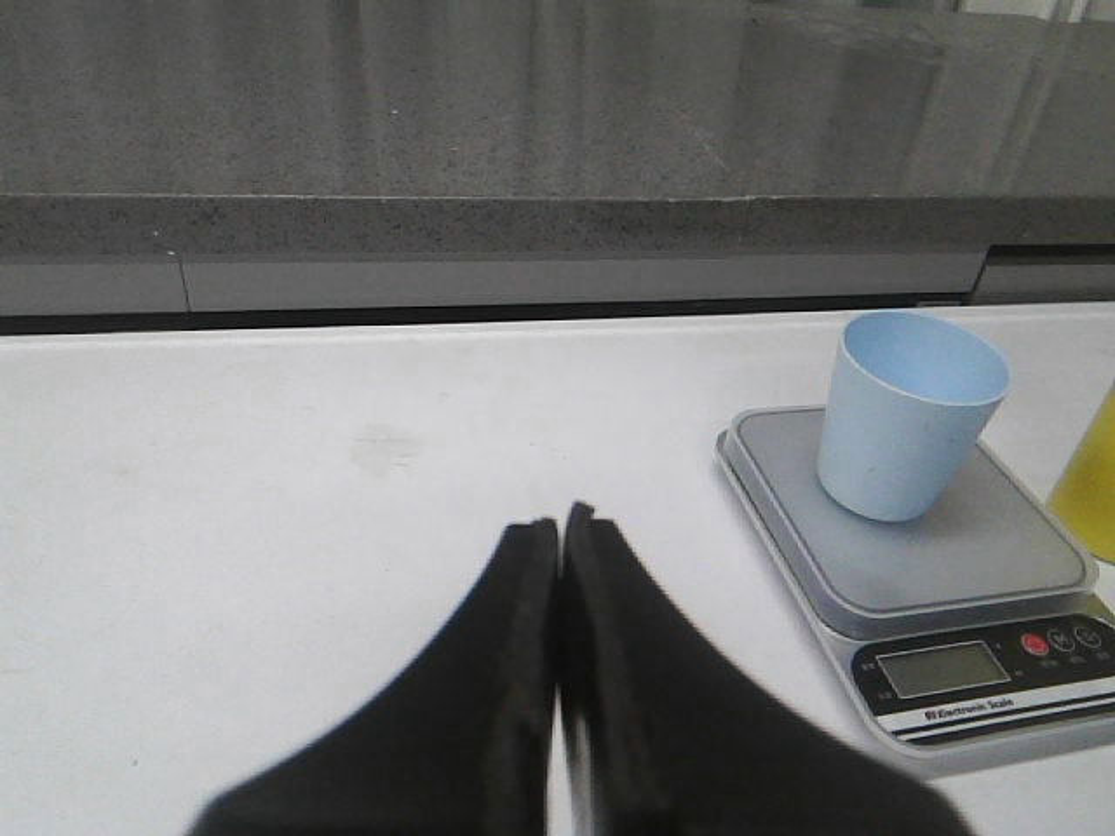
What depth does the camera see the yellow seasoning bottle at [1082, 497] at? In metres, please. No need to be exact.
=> 0.46 m
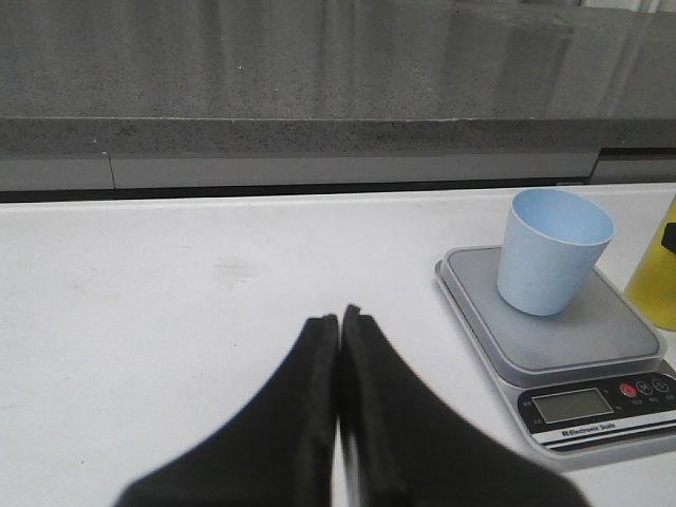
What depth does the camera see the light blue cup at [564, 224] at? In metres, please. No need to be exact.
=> 0.41 m
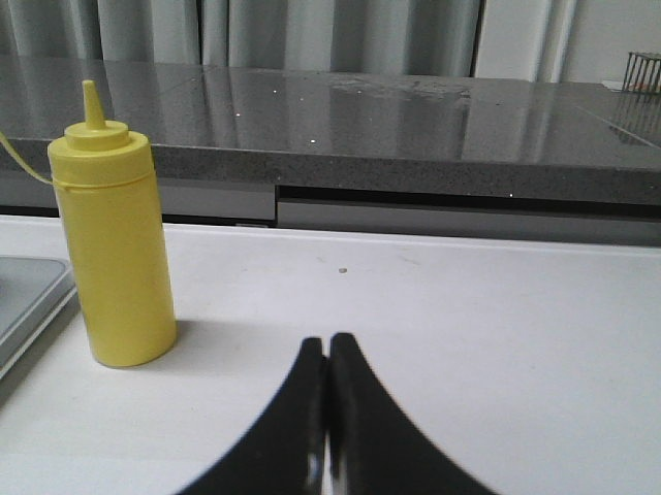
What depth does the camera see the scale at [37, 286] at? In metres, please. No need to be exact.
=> 0.40 m
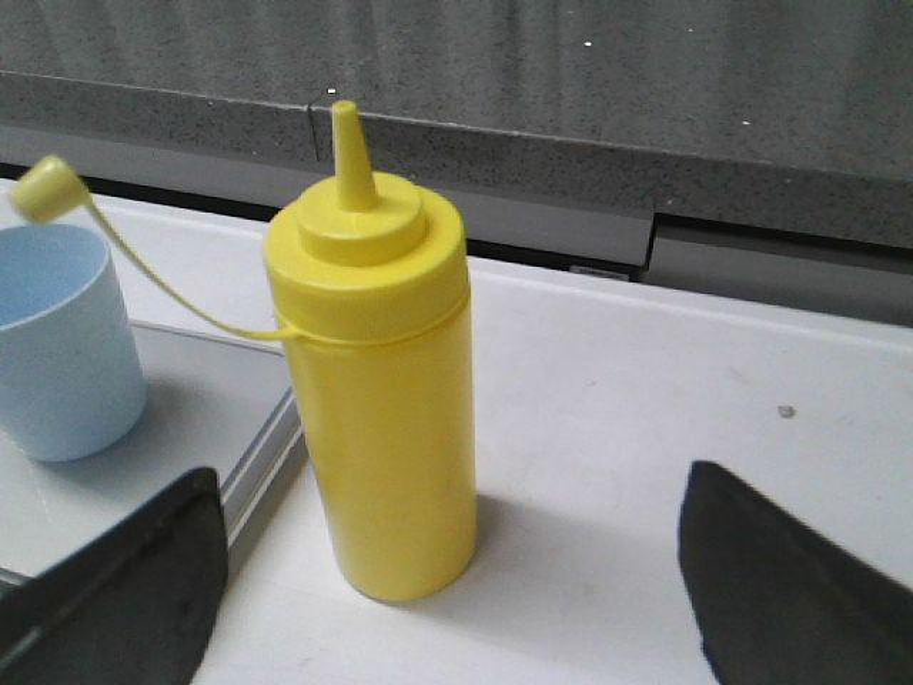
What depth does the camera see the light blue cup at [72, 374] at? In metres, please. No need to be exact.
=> 0.27 m
